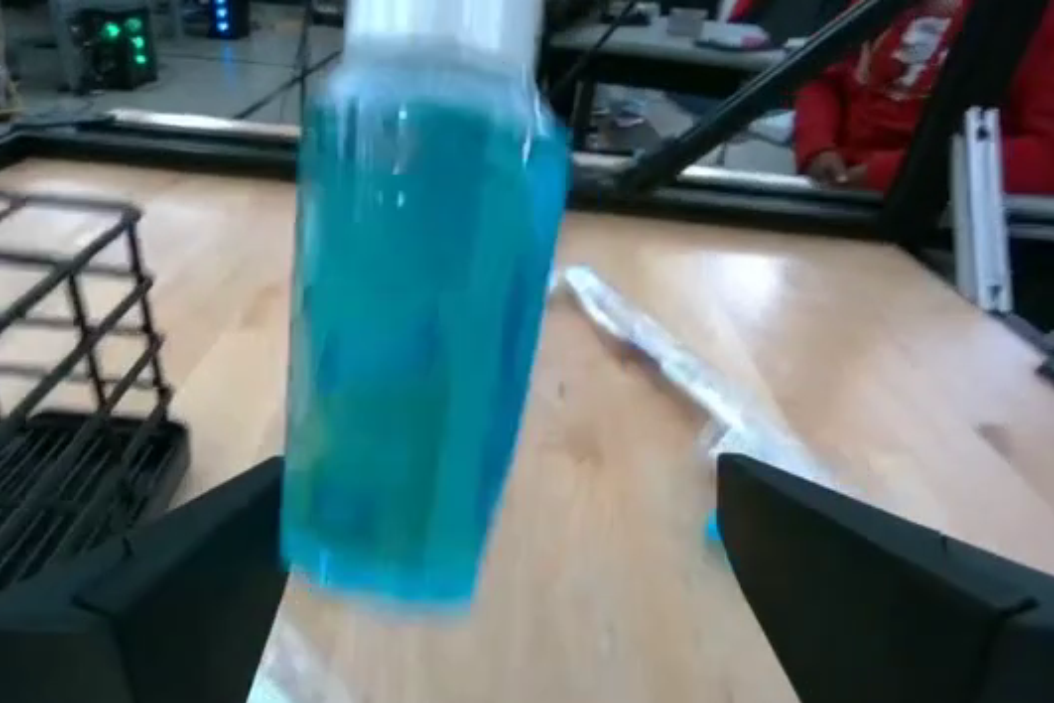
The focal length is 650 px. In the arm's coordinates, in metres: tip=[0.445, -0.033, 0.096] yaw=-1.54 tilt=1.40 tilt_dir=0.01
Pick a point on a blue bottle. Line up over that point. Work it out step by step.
Blue bottle: at (419, 320)
Where the gripper would land: below the picture
Error right in the picture ≈ -0.016 m
Error up in the picture ≈ -0.018 m, after correcting for the viewing angle (in raw pixels, the point is above the landing spot)
Picture right, in the arm's axes = (cos(yaw), sin(yaw)) = (cos(-1.54), sin(-1.54)) = (0.031, -1.000)
Picture up, in the arm's axes = (-sin(yaw), cos(yaw)) = (1.000, 0.031)
Move = error right × picture right + error up × picture up = -0.016 × (0.031, -1.000) + (-0.018) × (1.000, 0.031) = (-0.018, 0.015) m
Target = tip + move = (0.445, -0.033) + (-0.018, 0.015) = (0.427, -0.018) m
Length of the move = √((-0.018)² + 0.015²) = 0.023 m
Lined up before the move (within 0.02 m)? 0.023 ≥ 0.02, so no
